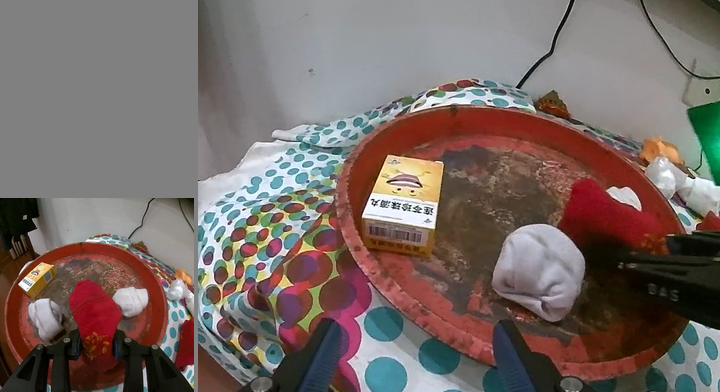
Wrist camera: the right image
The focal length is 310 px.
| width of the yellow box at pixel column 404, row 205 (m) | 0.051 |
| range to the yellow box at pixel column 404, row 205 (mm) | 216 |
